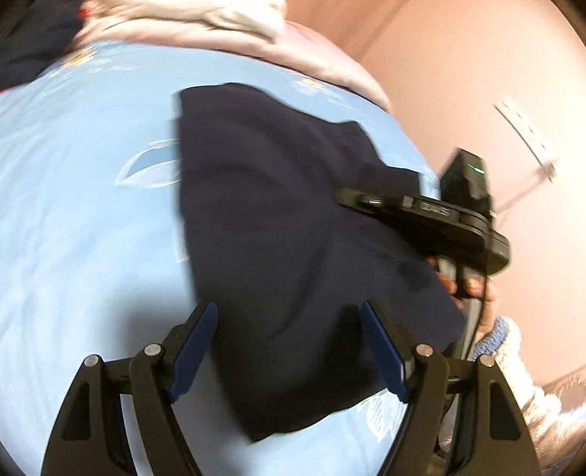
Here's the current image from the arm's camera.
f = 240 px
> distance from camera to the spot at (x=370, y=53)?
[A] 160.8 cm
[B] 105.8 cm
[C] 371.0 cm
[D] 244.2 cm
B
> At what distance from the camera does the spot at (x=275, y=342) appear?
[A] 20.2 cm
[B] 7.9 cm
[C] 12.6 cm
C
> dist the spot at (x=202, y=321) to the spot at (x=457, y=137)?
[A] 245.8 cm
[B] 494.4 cm
[C] 60.7 cm
[D] 122.2 cm
D
> depth of the spot at (x=274, y=376)
[A] 54.1 cm
[B] 11.7 cm
[C] 32.5 cm
[D] 19.5 cm
B
